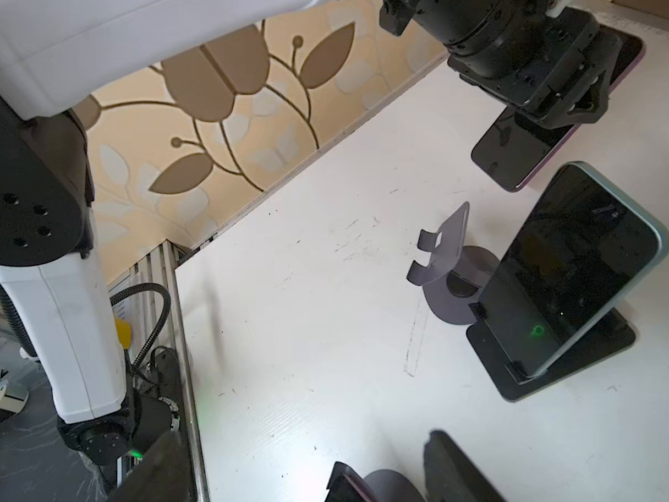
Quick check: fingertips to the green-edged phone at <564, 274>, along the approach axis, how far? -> About 14cm, forward only.
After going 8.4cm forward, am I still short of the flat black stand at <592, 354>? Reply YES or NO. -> YES
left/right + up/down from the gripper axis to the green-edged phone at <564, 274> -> Aligning the claw with the green-edged phone at <564, 274> in the gripper's frame takes 17cm to the right and 4cm down.
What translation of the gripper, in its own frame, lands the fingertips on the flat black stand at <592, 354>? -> In the gripper frame, the offset from the fingertips to the flat black stand at <592, 354> is 24cm to the right, 13cm down and 17cm forward.
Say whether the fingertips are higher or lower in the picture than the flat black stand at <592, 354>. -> The fingertips are lower in the picture.
